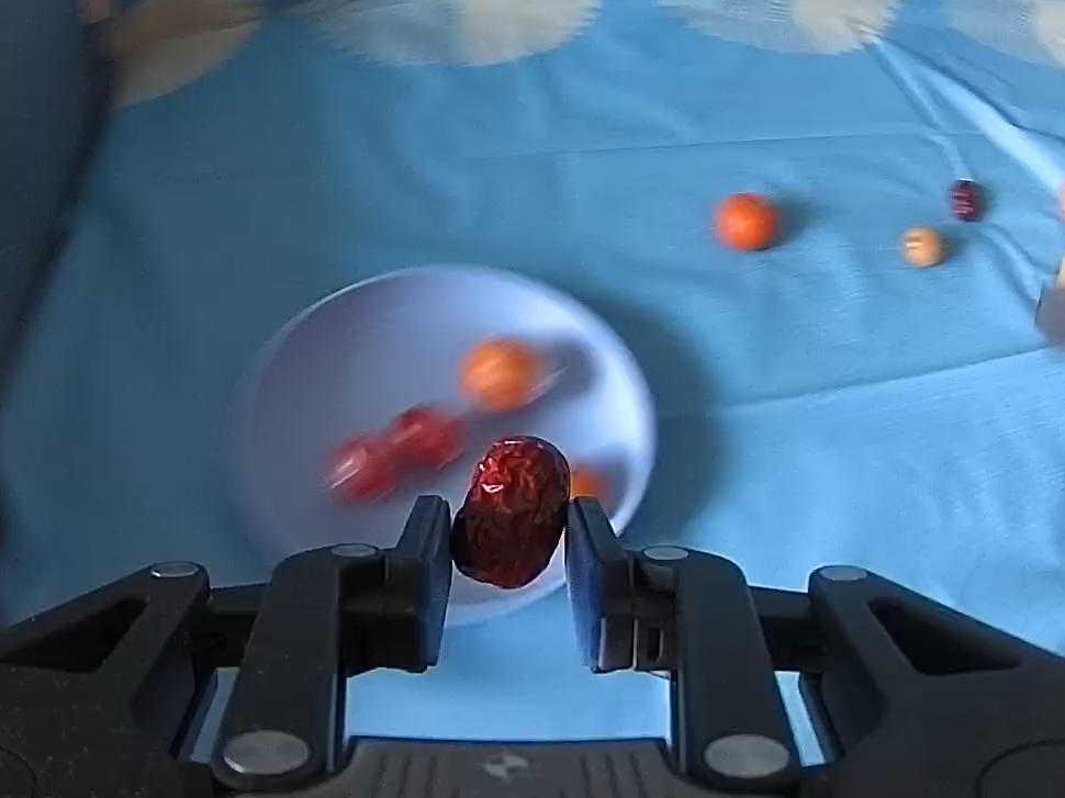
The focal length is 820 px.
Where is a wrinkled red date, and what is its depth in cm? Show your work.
Pixel: (508, 528)
Endpoints: (486, 582), (544, 441)
Span in pixels = sqrt((544 - 486)**2 + (582 - 441)**2) = 152 px
Actual span ~ 2.7 cm
Depth = focal length * actual span / span in pixels = 820 * 2.7 / 152 = 14.6 cm
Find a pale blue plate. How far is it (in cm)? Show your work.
Pixel: (380, 345)
Endpoints: (236, 424), (648, 386)
Span in pixels = sqrt((648 - 236)**2 + (424 - 386)**2) = 414 px
Actual span ~ 20.1 cm
Depth = focal length * actual span / span in pixels = 820 * 20.1 / 414 = 39.8 cm
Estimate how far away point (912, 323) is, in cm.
46.0
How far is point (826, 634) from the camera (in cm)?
8.8
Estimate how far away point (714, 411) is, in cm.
42.0
